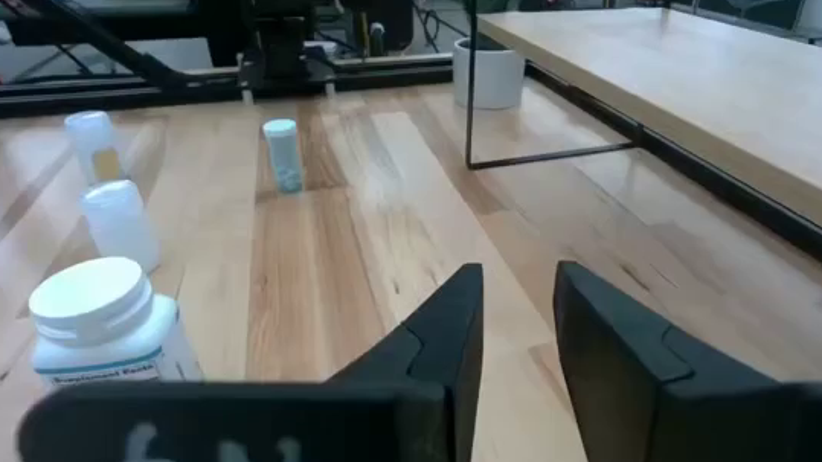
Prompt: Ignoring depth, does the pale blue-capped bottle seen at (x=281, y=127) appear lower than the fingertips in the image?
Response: no

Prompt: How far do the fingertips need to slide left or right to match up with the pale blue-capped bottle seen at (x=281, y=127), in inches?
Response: 6.8 in to the left

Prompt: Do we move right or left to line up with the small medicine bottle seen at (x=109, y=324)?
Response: left

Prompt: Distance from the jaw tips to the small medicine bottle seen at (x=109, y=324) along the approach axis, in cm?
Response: around 6.9 cm

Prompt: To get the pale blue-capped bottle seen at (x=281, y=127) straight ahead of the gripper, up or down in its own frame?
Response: down

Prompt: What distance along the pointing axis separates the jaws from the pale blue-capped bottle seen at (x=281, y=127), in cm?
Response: around 31.2 cm

